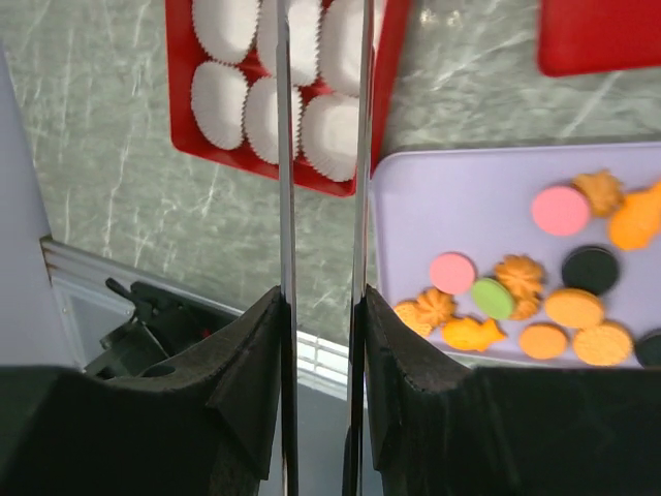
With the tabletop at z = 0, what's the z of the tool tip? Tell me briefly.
The tool tip's height over the tabletop is 26.6 centimeters.
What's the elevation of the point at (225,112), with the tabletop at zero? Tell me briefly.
The point at (225,112) is 2.8 centimeters above the tabletop.
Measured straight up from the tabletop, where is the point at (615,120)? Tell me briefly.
Relative to the tabletop, the height of the point at (615,120) is 0.0 centimeters.
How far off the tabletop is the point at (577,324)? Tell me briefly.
Measured up from the tabletop, the point at (577,324) is at 1.7 centimeters.
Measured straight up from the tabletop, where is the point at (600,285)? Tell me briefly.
Measured up from the tabletop, the point at (600,285) is at 1.8 centimeters.
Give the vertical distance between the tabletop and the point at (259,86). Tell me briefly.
The point at (259,86) is 2.6 centimeters above the tabletop.
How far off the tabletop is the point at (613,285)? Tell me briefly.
Measured up from the tabletop, the point at (613,285) is at 1.6 centimeters.
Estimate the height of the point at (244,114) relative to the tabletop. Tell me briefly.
Measured up from the tabletop, the point at (244,114) is at 3.1 centimeters.
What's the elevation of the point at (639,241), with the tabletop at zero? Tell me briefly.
Relative to the tabletop, the height of the point at (639,241) is 2.2 centimeters.
